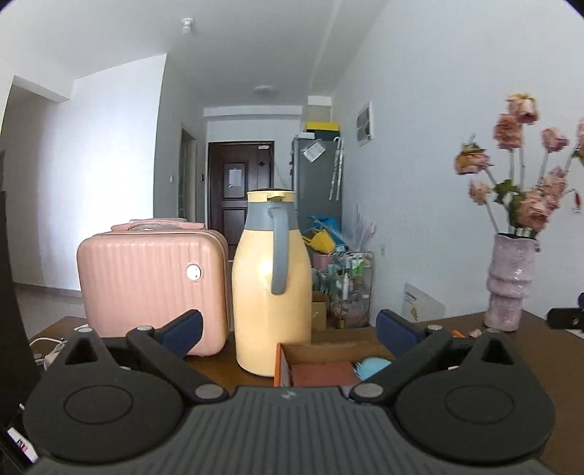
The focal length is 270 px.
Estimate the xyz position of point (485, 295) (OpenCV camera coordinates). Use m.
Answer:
(0.761, 0.198, 0.854)

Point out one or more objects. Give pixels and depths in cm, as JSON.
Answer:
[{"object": "jug", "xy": [272, 288], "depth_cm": 39.2}, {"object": "ribbed case", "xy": [151, 279], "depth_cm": 42.9}, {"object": "brick-red block", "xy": [321, 373], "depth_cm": 39.0}]

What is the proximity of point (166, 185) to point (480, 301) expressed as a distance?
9.889ft

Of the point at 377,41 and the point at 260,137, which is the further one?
the point at 260,137

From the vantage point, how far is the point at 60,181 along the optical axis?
2.266 metres

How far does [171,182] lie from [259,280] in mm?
2983

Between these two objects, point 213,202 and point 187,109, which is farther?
point 213,202

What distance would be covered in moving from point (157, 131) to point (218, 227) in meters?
2.493

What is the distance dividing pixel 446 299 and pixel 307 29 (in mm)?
2471

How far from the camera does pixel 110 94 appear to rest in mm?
2194

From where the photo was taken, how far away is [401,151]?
5.158ft

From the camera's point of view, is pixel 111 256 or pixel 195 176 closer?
pixel 111 256

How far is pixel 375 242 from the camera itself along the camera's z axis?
6.812ft

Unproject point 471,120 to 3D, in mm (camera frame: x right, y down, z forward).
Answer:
(749, -513, 864)

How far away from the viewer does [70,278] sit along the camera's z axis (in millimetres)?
2438

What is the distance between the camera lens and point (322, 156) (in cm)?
298.7

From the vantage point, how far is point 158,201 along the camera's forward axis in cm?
259.2

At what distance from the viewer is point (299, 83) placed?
3.240m
